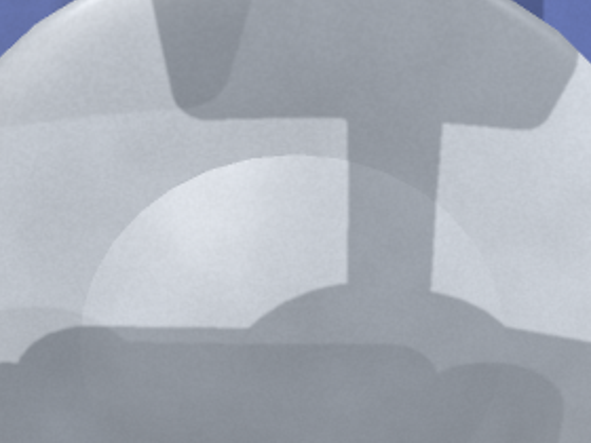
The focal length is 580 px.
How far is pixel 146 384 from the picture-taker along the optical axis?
11.3 centimetres

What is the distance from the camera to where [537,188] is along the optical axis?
9.7 centimetres

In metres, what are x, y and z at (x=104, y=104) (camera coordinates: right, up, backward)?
(-0.031, 0.019, -0.088)

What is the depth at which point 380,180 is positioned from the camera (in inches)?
4.06

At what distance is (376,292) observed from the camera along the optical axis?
0.109m

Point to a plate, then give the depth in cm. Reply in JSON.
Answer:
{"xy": [290, 294], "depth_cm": 10.9}

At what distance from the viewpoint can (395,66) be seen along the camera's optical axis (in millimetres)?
89

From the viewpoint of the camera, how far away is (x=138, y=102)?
90mm

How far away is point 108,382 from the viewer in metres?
0.113

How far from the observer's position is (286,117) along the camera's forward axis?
0.096 m
